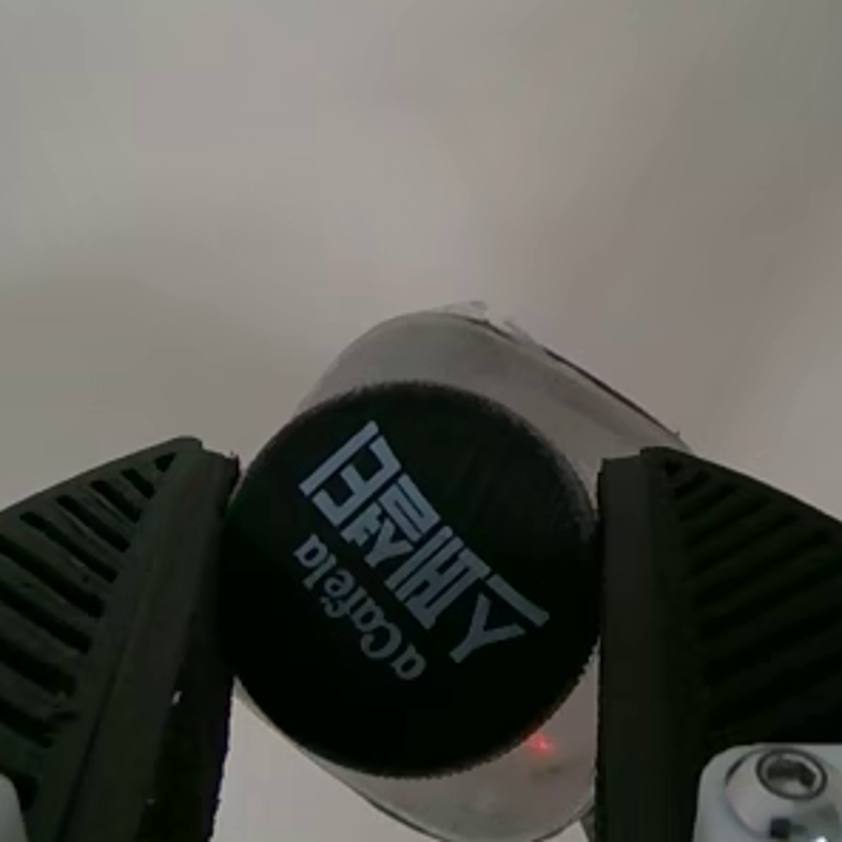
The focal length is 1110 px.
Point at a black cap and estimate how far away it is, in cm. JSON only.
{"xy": [413, 539], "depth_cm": 11.2}
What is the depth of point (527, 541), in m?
0.11
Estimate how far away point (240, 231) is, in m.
0.32
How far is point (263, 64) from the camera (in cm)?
32.9
